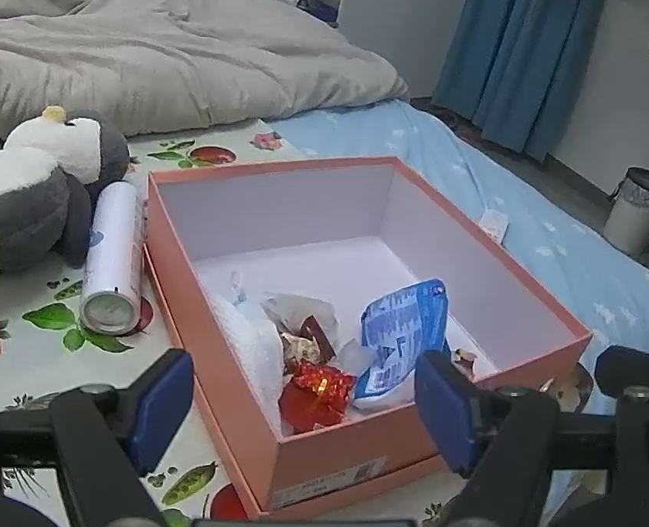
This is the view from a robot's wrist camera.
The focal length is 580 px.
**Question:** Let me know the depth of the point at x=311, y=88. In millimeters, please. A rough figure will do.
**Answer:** 1044

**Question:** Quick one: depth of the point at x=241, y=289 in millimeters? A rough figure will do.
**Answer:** 640

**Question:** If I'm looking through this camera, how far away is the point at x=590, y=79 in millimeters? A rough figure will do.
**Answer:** 2304

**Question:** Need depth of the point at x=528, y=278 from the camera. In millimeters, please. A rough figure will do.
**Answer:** 550

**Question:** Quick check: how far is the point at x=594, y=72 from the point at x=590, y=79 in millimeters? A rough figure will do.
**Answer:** 39

